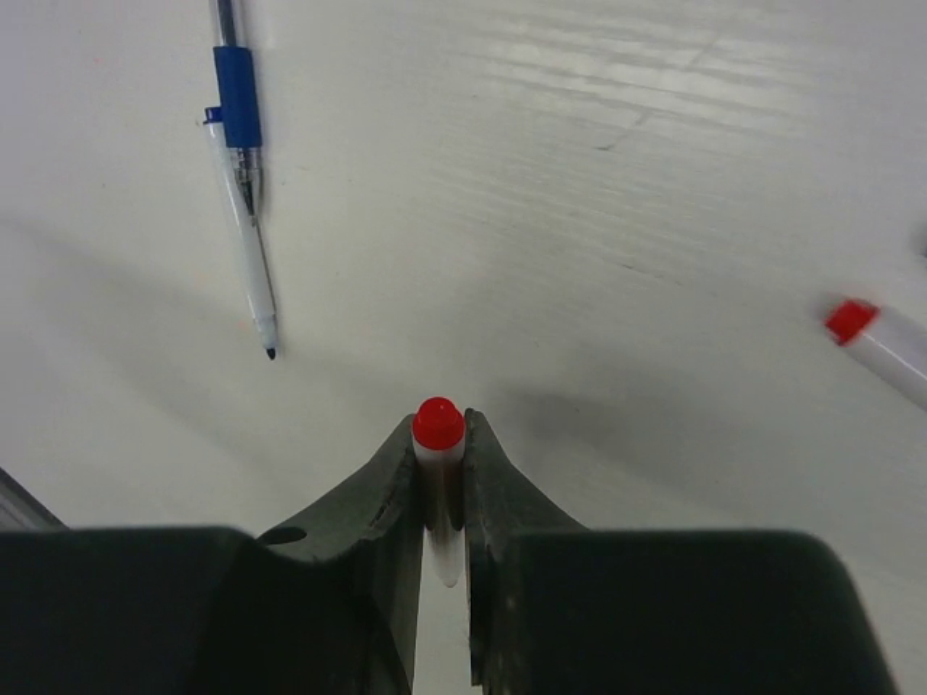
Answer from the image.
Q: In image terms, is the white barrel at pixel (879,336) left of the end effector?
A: no
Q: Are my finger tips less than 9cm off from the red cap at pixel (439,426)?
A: yes
